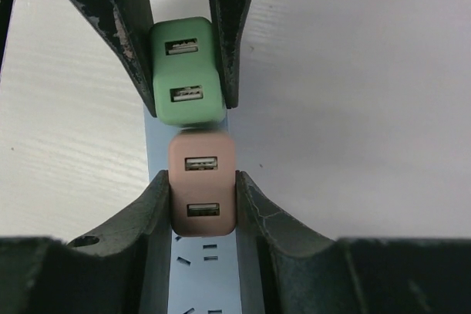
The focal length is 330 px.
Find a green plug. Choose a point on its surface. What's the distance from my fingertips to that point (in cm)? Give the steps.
Where the fingertips would meet: at (204, 176), depth: about 15.0 cm
Green plug: at (190, 105), depth: about 12.6 cm
Ahead = object depth - fingertip depth = 12.6 - 15.0 = -2.4 cm
Right of the fingertips: about -0.5 cm
Down from the fingertips: about -3.0 cm
Total distance = sqrt(ahead^2 + right^2 + down^2) = sqrt((-2.4)^2 + (-0.5)^2 + (-3.0)^2) = 3.9 cm
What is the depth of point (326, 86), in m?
0.197
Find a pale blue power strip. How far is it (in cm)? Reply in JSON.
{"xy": [203, 276], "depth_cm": 16.8}
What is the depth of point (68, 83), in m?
0.206
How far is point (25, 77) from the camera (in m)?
0.208
